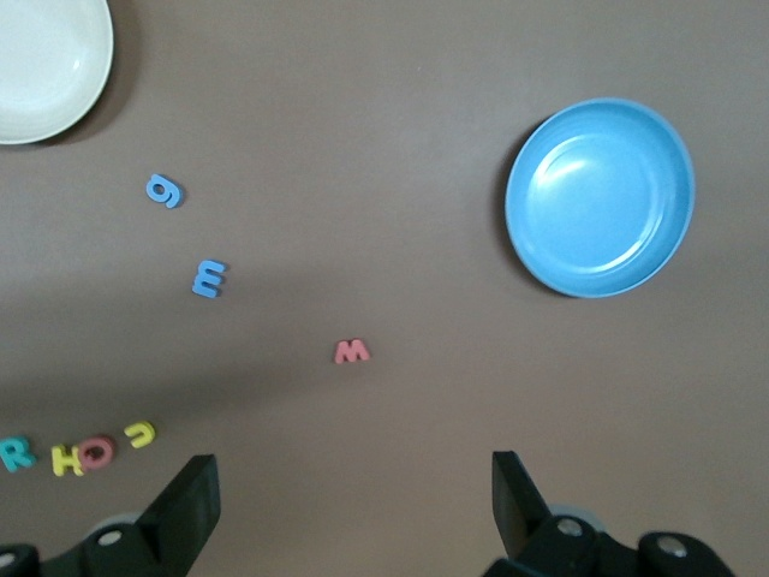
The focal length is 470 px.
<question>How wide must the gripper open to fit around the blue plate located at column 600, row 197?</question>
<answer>19.8 cm</answer>
